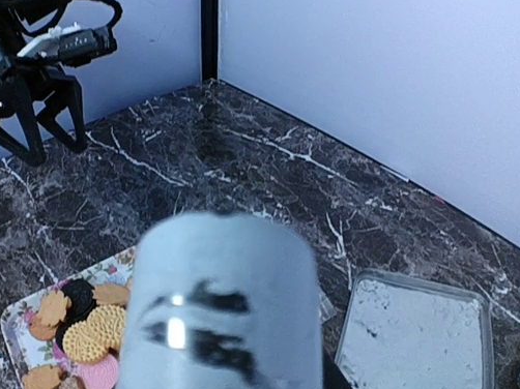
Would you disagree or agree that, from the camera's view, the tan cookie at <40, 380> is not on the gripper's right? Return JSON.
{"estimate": "agree"}
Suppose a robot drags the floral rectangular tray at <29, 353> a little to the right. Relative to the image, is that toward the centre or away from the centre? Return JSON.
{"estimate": "toward the centre"}
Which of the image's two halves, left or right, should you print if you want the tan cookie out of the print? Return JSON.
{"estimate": "right"}
